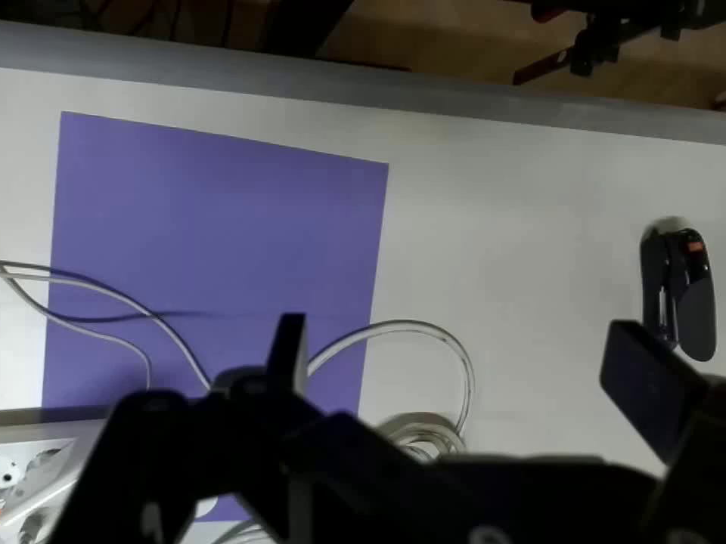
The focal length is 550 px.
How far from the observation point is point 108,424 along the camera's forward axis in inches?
3.96

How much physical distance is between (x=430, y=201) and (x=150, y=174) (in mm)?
235

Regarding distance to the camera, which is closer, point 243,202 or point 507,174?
point 243,202

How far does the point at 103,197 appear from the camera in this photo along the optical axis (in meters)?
0.421

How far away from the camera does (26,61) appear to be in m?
0.394

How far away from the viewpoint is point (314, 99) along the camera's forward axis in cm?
45.4

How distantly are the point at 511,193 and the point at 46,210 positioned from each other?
0.389m

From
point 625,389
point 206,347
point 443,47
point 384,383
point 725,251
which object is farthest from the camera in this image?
point 443,47

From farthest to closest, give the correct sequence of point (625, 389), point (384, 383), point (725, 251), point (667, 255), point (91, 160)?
point (725, 251), point (667, 255), point (384, 383), point (91, 160), point (625, 389)

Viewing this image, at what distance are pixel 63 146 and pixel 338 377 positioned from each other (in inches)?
11.25

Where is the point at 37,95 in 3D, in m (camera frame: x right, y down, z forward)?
(-0.236, -0.128, 0.400)

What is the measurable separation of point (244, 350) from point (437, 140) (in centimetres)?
24.7

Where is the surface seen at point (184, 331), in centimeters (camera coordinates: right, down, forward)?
(-14.6, 4.9, 45.1)

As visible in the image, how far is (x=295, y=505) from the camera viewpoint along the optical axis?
0.319ft

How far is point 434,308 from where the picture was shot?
0.509m

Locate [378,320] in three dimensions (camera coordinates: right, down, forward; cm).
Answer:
(1.4, 4.4, 49.6)

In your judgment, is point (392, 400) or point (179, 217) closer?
point (179, 217)

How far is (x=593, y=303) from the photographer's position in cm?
55.6

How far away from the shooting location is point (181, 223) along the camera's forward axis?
43.9cm

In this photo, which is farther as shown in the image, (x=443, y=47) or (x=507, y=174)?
(x=443, y=47)

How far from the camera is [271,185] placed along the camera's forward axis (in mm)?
454

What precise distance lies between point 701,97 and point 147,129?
165.4cm

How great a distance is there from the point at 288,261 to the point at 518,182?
0.737 ft
